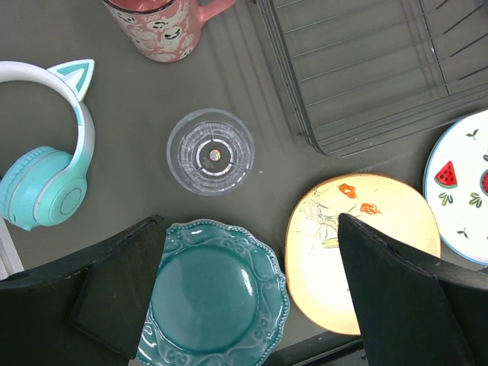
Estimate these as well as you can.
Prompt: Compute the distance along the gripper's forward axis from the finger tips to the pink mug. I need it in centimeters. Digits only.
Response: 20.9

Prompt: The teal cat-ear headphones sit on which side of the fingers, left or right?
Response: left

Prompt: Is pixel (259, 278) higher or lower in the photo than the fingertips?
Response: Lower.

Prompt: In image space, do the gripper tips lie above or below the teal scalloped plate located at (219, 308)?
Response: Above.

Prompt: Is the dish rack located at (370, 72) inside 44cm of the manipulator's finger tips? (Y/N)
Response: Y.

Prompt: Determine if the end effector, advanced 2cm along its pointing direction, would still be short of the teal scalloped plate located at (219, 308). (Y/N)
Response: Y.

